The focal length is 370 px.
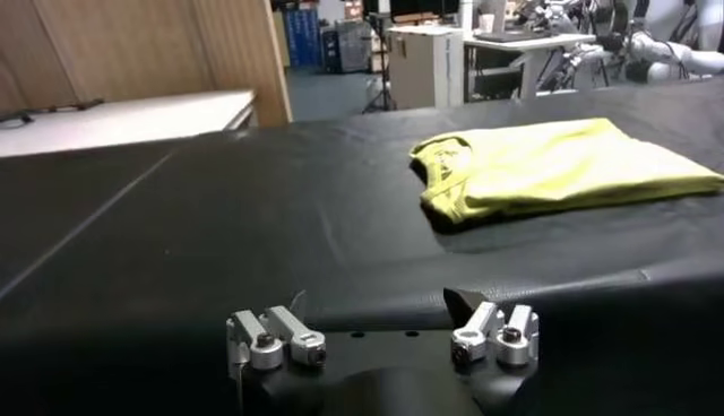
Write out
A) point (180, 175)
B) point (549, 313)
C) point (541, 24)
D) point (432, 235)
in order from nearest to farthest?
point (549, 313), point (432, 235), point (180, 175), point (541, 24)

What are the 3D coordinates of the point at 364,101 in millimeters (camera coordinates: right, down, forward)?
(25, -1248, 4296)

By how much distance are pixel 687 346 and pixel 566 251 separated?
0.101 metres

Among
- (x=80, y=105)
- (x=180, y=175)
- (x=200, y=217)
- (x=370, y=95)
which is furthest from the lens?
(x=370, y=95)

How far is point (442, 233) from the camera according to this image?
14.17 inches

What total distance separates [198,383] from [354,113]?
380.8cm

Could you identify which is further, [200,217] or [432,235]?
[200,217]

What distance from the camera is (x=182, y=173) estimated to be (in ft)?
1.928

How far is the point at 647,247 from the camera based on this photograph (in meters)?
0.305

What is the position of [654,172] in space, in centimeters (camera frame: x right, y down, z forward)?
(29.8, -3.8, 37.6)

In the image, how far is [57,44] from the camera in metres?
1.340

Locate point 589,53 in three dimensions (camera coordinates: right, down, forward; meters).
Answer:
(1.302, -0.890, 2.109)

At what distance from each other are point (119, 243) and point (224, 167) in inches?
8.42

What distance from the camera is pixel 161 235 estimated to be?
416 mm

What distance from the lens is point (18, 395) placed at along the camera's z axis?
0.899ft

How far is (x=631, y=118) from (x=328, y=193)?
518mm

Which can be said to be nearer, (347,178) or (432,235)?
(432,235)

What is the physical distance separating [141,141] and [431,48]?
98.8cm

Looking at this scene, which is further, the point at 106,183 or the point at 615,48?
the point at 615,48

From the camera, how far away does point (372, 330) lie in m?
0.274

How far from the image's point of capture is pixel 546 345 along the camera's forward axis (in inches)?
10.51

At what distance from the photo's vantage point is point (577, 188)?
1.217 ft

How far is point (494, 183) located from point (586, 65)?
7.594 feet
